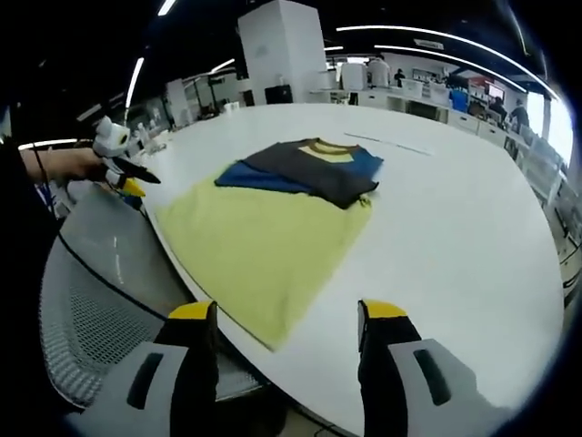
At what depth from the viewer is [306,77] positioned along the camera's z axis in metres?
2.461

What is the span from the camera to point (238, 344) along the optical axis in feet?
0.499

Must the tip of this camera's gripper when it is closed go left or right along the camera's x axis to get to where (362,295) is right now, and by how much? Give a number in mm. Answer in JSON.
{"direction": "right", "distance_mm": 64}

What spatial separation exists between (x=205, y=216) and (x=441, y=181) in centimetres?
46.5

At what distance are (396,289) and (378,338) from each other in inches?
5.00

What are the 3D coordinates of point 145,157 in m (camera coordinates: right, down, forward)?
(-0.917, -0.401, 0.947)

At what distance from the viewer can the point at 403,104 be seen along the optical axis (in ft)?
6.899

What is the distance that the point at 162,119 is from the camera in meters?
4.435

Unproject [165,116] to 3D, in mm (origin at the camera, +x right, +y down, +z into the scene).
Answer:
(-3757, -3197, 4466)

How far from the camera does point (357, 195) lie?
0.283 m

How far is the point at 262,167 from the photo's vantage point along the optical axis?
41.0 cm

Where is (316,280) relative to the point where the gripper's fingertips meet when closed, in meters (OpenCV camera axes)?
(0.019, 0.010, 0.068)

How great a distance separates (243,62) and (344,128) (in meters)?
3.450

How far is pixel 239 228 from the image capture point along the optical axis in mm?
281

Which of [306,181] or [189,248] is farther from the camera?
[306,181]

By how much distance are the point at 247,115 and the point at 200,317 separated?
1.289 meters

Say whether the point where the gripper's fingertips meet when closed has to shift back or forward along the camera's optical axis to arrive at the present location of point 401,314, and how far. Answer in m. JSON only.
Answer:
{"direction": "back", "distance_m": 0.048}

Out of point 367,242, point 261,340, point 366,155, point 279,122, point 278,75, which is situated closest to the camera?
point 261,340

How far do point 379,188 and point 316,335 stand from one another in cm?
26.0

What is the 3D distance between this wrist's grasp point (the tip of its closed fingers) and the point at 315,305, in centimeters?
5.8

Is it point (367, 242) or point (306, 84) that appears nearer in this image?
point (367, 242)

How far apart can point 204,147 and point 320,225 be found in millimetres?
657

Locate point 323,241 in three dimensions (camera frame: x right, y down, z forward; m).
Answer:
(0.045, 0.028, 0.236)

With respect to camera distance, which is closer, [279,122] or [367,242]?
[367,242]

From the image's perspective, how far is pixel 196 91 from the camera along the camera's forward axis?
4705 millimetres

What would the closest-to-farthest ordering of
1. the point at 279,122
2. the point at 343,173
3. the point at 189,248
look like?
the point at 189,248 → the point at 343,173 → the point at 279,122

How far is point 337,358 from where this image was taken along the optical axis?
130 mm
